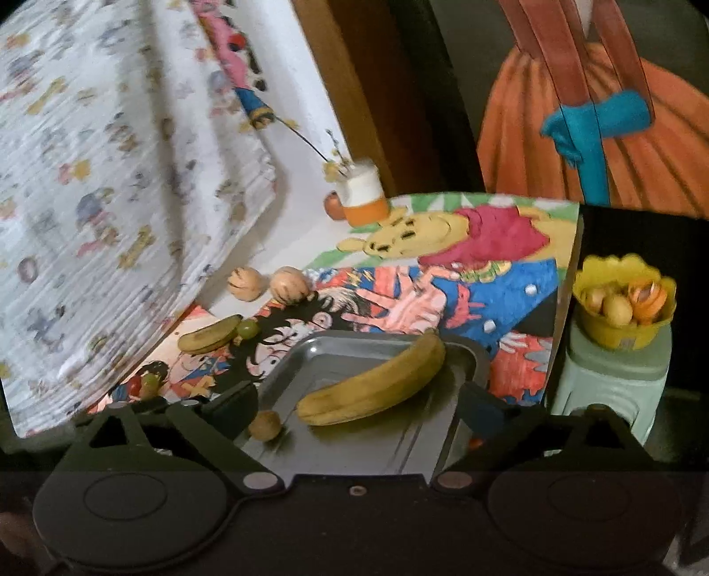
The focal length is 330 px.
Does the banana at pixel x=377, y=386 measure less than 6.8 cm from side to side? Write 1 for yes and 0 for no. 1
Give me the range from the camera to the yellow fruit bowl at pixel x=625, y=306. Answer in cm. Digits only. 42.2
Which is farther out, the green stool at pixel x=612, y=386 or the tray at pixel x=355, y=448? green stool
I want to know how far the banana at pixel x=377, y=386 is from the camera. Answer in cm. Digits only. 23.4
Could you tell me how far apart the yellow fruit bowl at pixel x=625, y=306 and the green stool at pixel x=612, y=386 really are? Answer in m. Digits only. 0.152
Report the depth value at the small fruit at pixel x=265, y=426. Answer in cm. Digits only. 25.3
